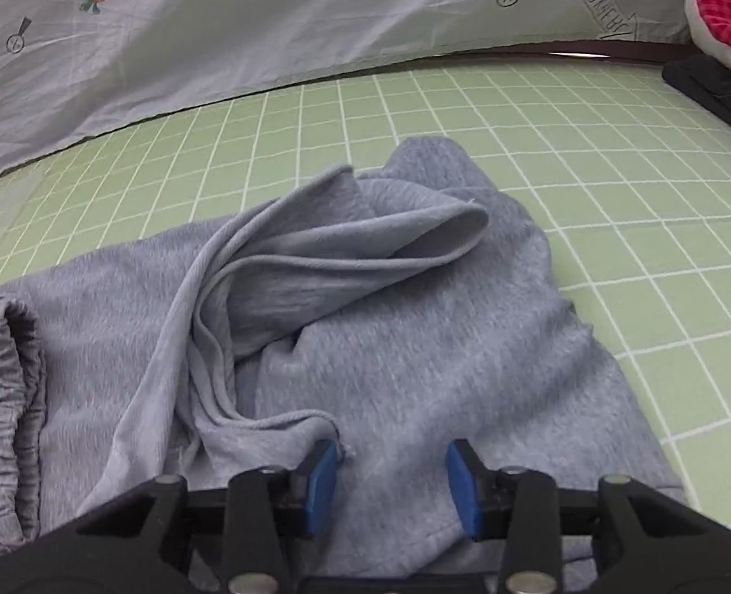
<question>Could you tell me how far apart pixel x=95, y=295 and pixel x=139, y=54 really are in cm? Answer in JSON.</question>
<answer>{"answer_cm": 34.4}</answer>
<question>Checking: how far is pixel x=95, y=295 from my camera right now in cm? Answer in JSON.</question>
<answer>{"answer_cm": 26.2}</answer>
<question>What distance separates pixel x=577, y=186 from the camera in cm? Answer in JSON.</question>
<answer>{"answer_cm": 29.7}</answer>
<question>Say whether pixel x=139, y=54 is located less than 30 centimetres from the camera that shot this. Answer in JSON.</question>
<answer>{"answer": false}</answer>
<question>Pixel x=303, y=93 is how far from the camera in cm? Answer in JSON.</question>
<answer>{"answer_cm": 46.3}</answer>
